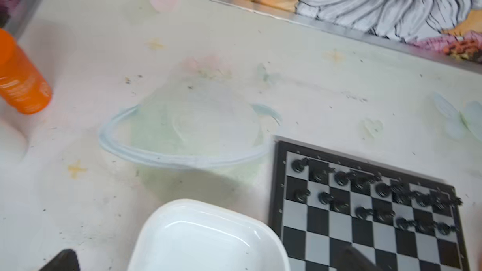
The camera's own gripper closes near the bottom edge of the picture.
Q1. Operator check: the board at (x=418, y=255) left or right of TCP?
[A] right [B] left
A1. A

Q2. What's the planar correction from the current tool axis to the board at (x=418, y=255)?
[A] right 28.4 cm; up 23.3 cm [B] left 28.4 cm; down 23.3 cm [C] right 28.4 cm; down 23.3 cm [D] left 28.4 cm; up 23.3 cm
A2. C

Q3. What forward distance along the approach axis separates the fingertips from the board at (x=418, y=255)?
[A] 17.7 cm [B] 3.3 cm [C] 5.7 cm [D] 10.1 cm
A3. A

